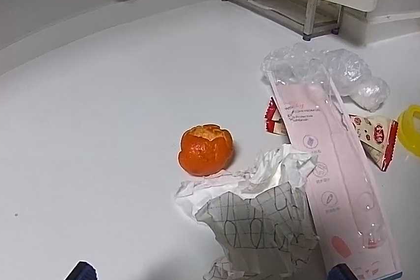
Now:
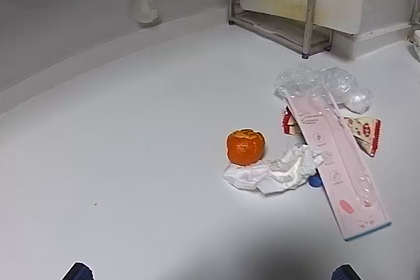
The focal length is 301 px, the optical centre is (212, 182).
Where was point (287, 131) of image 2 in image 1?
[271, 129]
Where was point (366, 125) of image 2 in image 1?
[378, 127]
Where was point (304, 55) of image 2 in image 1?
[306, 36]
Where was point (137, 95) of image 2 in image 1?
[94, 78]
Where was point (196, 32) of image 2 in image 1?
[182, 7]
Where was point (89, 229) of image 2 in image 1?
[4, 247]
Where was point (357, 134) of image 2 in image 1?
[366, 139]
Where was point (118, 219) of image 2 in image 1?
[35, 238]
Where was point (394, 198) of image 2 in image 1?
[409, 232]
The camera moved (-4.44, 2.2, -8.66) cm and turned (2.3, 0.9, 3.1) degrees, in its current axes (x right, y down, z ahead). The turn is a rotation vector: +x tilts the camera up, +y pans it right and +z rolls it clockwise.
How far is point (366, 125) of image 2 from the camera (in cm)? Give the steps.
Same point in image 1: (378, 127)
Lens distortion: too large to triangulate
Depth ~ 32.3 cm
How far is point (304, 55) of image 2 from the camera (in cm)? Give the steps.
Same point in image 1: (306, 36)
Lens distortion: too large to triangulate
Depth ~ 47.8 cm
